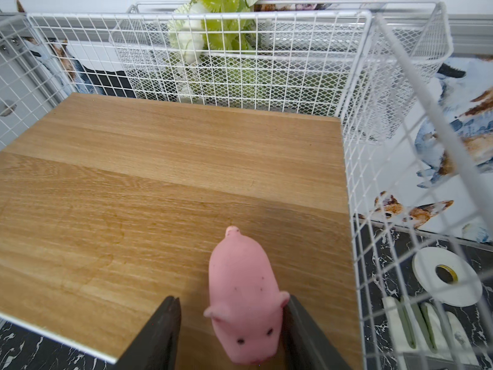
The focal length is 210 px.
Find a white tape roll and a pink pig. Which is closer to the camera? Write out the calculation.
White tape roll: at (436, 264), depth ≈ 48.4 cm
Pink pig: at (247, 299), depth ≈ 7.7 cm
Depths: 7.7 < 48.4
Answer: pink pig
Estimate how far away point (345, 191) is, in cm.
13.9
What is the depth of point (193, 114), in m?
0.199
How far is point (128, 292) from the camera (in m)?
0.111
